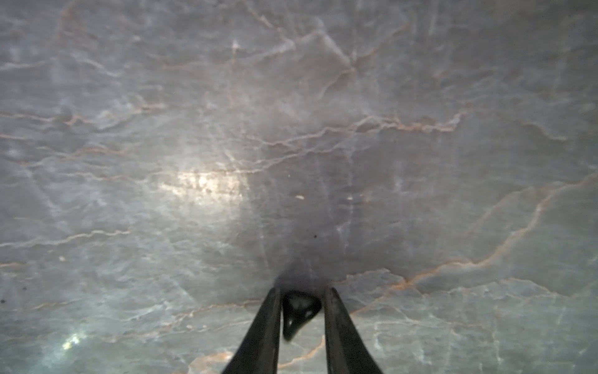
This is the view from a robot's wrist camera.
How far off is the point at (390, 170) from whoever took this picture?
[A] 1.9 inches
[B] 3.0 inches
B
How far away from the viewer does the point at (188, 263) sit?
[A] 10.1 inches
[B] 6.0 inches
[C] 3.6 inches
C
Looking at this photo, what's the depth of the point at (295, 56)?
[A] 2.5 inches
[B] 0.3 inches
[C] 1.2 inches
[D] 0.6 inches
A
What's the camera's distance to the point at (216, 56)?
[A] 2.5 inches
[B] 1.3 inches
A
